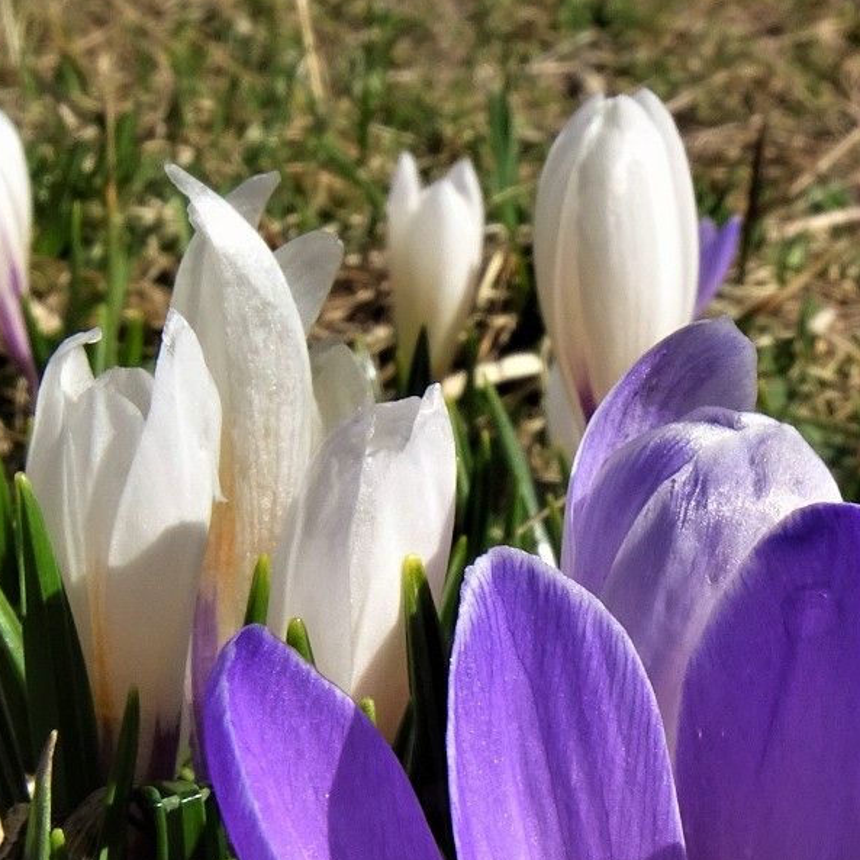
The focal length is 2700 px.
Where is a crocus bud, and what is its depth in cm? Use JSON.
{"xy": [248, 382], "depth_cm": 18.1}
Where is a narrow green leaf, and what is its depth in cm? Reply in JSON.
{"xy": [54, 662], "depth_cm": 18.5}
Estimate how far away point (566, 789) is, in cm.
15.7
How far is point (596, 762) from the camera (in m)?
0.157
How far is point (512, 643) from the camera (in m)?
0.153
